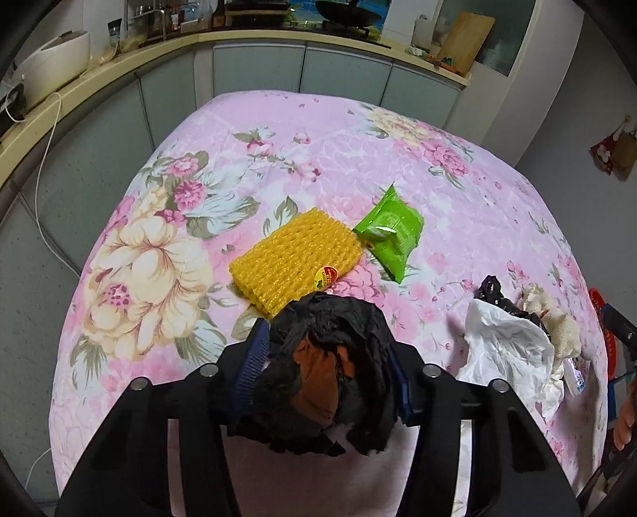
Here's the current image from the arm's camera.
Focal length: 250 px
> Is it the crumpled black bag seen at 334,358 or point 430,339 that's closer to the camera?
It looks like the crumpled black bag seen at 334,358 is nearer.
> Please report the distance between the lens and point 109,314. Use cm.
The camera is 11.1 centimeters from point 109,314.
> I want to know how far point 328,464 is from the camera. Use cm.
Around 9.7 centimeters.
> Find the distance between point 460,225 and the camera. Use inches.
The depth is 8.4 inches.
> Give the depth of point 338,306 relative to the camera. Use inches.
4.1 inches or so.
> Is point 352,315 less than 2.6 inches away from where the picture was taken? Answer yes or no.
no
